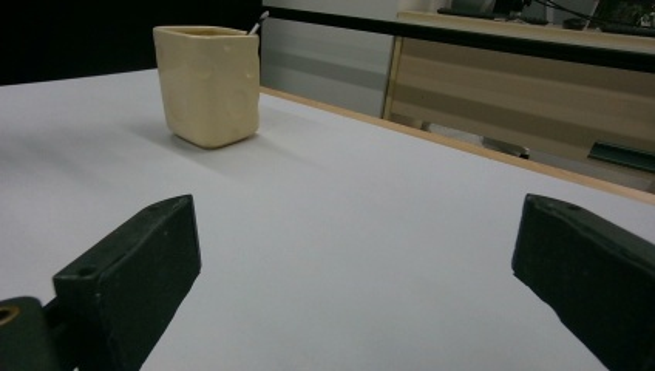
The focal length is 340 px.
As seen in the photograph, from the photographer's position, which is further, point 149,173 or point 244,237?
point 149,173

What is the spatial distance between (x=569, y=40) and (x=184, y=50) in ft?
4.064

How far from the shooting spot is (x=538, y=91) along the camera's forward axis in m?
1.212

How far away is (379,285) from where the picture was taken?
203mm

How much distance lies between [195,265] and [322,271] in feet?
0.423

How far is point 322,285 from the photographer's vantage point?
0.199 metres

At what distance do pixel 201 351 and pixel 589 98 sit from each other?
1416 mm

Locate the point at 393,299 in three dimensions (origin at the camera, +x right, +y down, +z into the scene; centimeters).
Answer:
(3.8, 6.6, 19.4)

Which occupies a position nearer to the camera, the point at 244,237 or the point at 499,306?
the point at 499,306

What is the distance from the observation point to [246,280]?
0.647ft

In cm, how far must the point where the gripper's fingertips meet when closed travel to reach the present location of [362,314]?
9.6

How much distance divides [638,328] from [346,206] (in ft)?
0.725

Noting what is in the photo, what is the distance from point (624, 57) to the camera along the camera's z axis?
0.824m

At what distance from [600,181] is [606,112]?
0.968 meters

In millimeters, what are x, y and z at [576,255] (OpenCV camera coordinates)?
(55, 16, 73)

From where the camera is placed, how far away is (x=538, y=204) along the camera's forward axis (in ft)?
0.275

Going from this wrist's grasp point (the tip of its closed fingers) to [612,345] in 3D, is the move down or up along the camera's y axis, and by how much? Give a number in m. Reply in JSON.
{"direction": "down", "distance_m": 0.025}

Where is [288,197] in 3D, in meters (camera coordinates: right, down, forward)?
(-0.032, 0.010, 0.282)

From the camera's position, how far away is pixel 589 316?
0.071 meters

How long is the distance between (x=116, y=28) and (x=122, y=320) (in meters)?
1.143

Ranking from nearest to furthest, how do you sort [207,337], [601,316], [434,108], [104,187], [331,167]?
[601,316], [207,337], [104,187], [331,167], [434,108]

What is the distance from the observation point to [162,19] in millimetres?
1060

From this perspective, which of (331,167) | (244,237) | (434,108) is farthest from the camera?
(434,108)

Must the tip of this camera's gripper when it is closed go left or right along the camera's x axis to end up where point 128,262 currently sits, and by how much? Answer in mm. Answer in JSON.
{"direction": "left", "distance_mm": 46}

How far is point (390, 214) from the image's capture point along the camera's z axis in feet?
0.896

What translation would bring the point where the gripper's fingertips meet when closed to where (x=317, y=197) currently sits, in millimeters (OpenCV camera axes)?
(-17, 4, 173)

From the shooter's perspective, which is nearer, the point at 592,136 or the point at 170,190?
the point at 170,190
